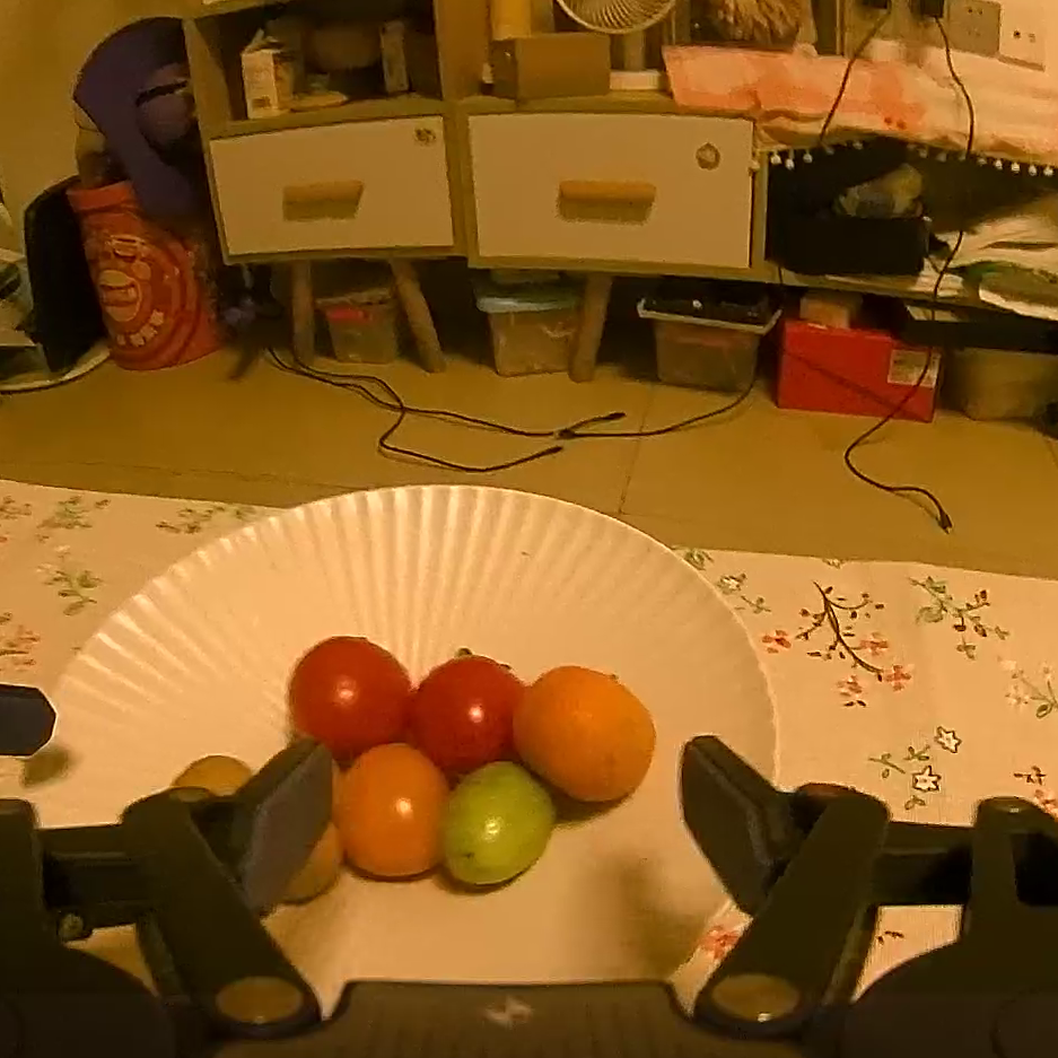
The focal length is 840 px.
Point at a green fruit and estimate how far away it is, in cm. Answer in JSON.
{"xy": [497, 814], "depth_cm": 19.7}
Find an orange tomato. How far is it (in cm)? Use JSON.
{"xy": [390, 798], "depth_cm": 20.8}
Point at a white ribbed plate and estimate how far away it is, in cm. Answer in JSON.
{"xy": [534, 584], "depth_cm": 27.6}
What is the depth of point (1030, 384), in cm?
98.3
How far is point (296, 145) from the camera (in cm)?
102.1
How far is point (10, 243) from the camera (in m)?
1.376
